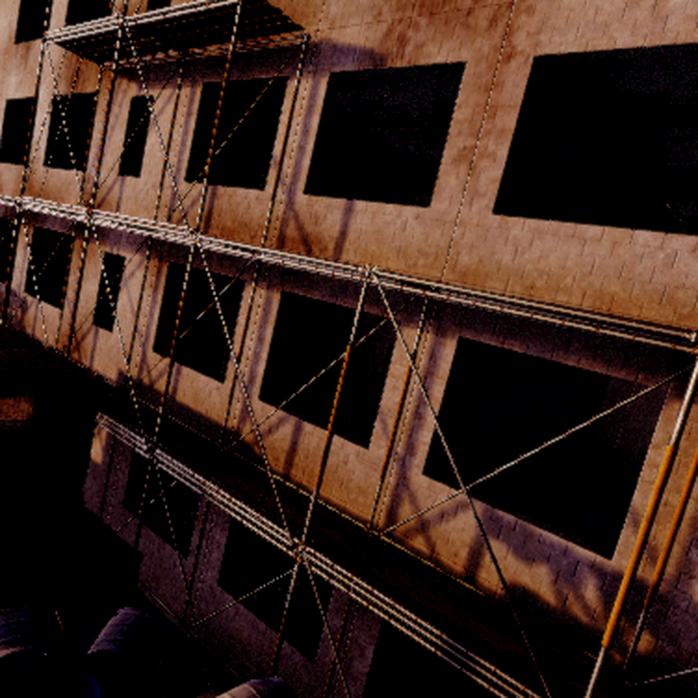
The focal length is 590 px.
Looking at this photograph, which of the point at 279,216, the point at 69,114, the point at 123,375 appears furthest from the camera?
the point at 69,114

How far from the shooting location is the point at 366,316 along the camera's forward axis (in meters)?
20.4

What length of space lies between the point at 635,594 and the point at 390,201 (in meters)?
15.3

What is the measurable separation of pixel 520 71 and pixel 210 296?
952cm

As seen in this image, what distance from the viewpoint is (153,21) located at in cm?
1246

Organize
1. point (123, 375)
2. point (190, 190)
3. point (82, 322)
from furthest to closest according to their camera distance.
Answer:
1. point (82, 322)
2. point (123, 375)
3. point (190, 190)

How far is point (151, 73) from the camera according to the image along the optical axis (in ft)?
49.7

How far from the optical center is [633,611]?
23.0ft

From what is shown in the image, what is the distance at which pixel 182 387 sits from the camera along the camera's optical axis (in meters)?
13.3

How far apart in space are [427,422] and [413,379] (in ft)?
2.37

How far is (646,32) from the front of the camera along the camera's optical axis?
25.0 feet

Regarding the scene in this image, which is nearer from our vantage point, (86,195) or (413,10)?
(413,10)

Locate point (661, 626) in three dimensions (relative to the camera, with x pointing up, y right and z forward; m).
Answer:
(-3.27, 3.66, 6.81)

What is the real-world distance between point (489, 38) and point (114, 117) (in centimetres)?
1110

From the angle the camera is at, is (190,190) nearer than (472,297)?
No

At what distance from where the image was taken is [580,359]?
304 inches

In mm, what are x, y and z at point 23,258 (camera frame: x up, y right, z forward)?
(2878, -10657, 19510)

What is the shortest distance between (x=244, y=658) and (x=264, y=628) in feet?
3.03

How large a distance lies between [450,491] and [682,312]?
3891 mm

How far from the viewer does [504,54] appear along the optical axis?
887cm

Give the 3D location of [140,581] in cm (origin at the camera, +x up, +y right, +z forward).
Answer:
(-543, -485, 1339)

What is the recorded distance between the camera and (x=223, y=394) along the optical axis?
12.3m

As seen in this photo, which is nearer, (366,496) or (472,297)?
(472,297)
